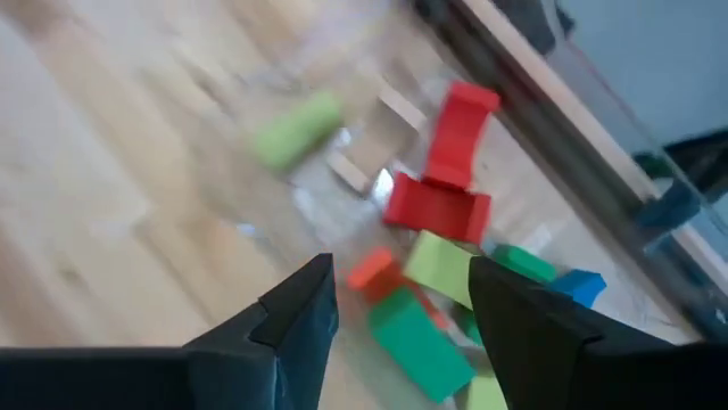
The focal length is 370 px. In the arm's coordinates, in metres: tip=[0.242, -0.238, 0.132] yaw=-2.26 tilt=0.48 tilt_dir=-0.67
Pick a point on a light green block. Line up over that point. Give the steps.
Light green block: pixel (438, 263)
Where the gripper would land: (390, 261)
Offset right in the picture ≈ 0.028 m
Offset up in the picture ≈ -0.001 m
Picture right, in the arm's axes = (cos(yaw), sin(yaw)) = (cos(-2.26), sin(-2.26)) = (-0.636, -0.772)
Picture up, in the arm's axes = (-sin(yaw), cos(yaw)) = (0.772, -0.636)
Move = offset right × picture right + offset up × picture up = 0.028 × (-0.636, -0.772) + (-0.001) × (0.772, -0.636) = (-0.019, -0.021) m
Target = tip + move = (0.242, -0.238) + (-0.019, -0.021) = (0.223, -0.259) m
Distance to move = √((-0.019)² + (-0.021)²) = 0.028 m
Lined up before moving (within 0.02 m)? 0.028 ≥ 0.02, so no
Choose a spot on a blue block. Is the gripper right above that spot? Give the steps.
Blue block: pixel (580, 284)
Where the gripper would land: (390, 261)
Offset right in the picture ≈ 0.110 m
Offset up in the picture ≈ -0.012 m
Picture right, in the arm's axes = (cos(yaw), sin(yaw)) = (cos(-2.26), sin(-2.26)) = (-0.636, -0.772)
Picture up, in the arm's axes = (-sin(yaw), cos(yaw)) = (0.772, -0.636)
Move = offset right × picture right + offset up × picture up = 0.110 × (-0.636, -0.772) + (-0.012) × (0.772, -0.636) = (-0.079, -0.077) m
Target = tip + move = (0.242, -0.238) + (-0.079, -0.077) = (0.163, -0.315) m
Distance to move = √((-0.079)² + (-0.077)²) = 0.110 m
Lined up (within 0.02 m)? 0.110 ≥ 0.02, so no
